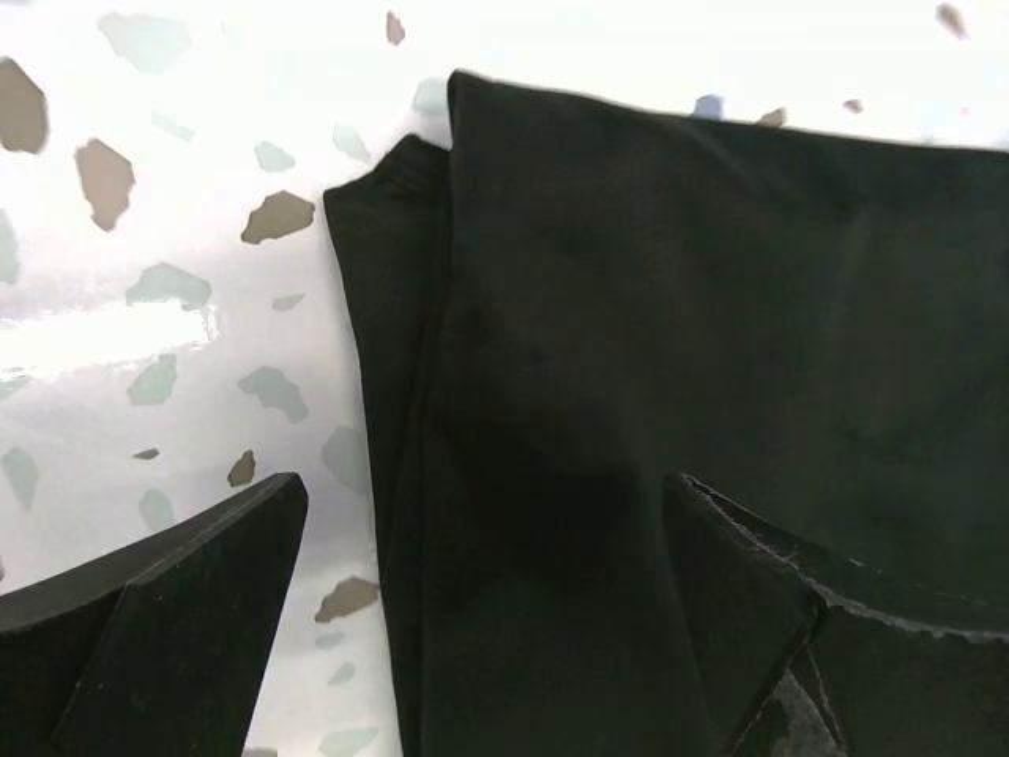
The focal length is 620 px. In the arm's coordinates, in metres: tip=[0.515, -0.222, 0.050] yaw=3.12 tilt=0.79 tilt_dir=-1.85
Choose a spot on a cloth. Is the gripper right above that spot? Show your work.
Cloth: pixel (636, 322)
Going straight down, the gripper lands at: (458, 460)
Gap right in the image ≈ 0.054 m
Gap up in the image ≈ 0.040 m
Image right, in the arm's axes = (cos(yaw), sin(yaw)) = (cos(3.12), sin(3.12)) = (-1.000, 0.022)
Image up, in the arm's axes = (-sin(yaw), cos(yaw)) = (-0.022, -1.000)
Move = gap right × image right + gap up × image up = 0.054 × (-1.000, 0.022) + 0.040 × (-0.022, -1.000) = (-0.055, -0.039) m
Target = tip + move = (0.515, -0.222) + (-0.055, -0.039) = (0.460, -0.261) m
Distance to move = √((-0.055)² + (-0.039)²) = 0.067 m
Lined up (within 0.02 m)? 0.067 ≥ 0.02, so no
